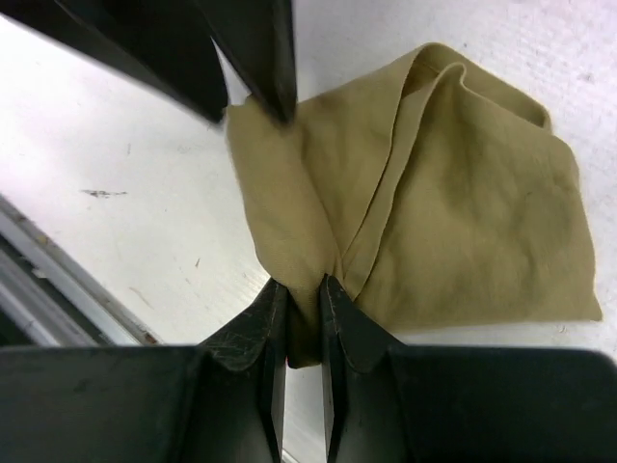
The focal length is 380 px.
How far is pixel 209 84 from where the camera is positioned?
141mm

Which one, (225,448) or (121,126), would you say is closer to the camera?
(225,448)

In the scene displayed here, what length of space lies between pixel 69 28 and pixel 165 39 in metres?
0.026

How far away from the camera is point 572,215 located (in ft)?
0.415

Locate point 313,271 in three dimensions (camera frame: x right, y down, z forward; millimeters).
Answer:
(2, 14, 127)

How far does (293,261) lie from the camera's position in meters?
0.124

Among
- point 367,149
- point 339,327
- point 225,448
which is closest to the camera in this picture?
point 225,448

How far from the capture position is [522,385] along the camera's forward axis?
0.031 m

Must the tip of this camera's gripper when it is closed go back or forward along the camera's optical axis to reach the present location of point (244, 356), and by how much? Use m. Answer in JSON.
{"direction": "back", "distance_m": 0.077}

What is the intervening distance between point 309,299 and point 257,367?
6.5 centimetres

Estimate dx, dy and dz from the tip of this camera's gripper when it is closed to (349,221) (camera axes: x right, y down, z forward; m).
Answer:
(0.020, -0.022, 0.002)

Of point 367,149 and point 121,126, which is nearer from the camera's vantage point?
point 367,149

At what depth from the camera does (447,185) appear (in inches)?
5.70

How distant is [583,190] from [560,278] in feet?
0.125

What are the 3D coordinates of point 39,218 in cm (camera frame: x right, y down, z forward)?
(-15.2, -0.7, 21.3)

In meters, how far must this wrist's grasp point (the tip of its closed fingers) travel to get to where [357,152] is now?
0.055

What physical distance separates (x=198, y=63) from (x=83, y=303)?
14.4 centimetres

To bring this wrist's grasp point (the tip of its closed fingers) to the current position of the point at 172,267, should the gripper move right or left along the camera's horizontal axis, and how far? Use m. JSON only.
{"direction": "left", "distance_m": 0.063}

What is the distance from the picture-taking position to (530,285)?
12.8 centimetres

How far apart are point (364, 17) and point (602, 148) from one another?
0.357ft

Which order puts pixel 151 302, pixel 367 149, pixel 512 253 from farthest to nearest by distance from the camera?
pixel 151 302, pixel 367 149, pixel 512 253

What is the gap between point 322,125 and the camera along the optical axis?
16.2 centimetres

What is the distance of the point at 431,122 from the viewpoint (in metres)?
0.147

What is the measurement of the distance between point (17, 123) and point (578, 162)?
28.7 cm

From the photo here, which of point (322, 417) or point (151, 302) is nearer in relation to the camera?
point (322, 417)

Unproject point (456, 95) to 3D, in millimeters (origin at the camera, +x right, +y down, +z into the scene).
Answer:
(57, -51, 144)

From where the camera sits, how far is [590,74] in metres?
0.141
